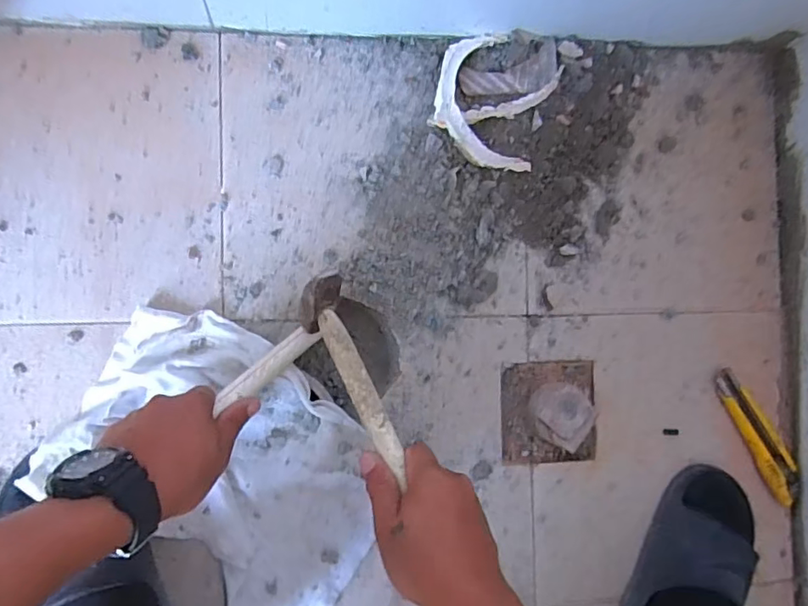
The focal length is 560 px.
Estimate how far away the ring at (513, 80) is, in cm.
54.6
